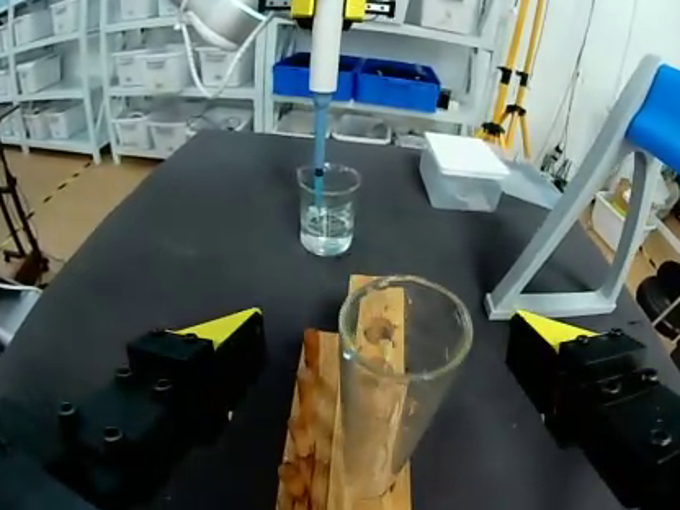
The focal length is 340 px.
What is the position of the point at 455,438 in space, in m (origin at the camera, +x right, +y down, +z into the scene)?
(0.079, 0.142, 0.223)

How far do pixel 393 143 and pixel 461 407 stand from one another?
1.853 metres

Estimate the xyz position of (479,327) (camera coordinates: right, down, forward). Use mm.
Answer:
(130, 73, 306)

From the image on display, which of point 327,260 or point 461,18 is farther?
point 461,18

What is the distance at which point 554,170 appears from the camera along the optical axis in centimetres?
218.3

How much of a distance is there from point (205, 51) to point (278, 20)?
1.529 ft

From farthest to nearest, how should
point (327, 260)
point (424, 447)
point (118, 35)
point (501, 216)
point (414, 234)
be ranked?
point (118, 35) > point (501, 216) > point (414, 234) > point (327, 260) > point (424, 447)

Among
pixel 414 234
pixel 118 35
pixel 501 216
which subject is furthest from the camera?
pixel 118 35

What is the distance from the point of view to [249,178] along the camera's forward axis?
0.495 meters

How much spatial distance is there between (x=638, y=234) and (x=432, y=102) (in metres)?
1.499

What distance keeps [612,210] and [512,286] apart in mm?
1975

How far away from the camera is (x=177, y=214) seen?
41.1cm

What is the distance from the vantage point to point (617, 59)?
5.221 ft

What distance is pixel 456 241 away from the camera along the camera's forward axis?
0.408m

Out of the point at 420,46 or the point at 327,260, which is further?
the point at 420,46

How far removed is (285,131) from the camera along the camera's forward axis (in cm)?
186.5

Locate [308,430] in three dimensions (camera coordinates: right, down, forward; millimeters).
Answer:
(-24, 117, 208)

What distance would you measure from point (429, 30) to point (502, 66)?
430mm

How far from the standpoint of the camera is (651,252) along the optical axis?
1.620 meters

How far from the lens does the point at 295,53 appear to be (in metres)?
1.910

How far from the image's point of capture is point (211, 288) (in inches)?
12.91

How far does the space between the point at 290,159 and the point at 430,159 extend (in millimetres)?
230

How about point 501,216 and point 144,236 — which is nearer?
point 144,236
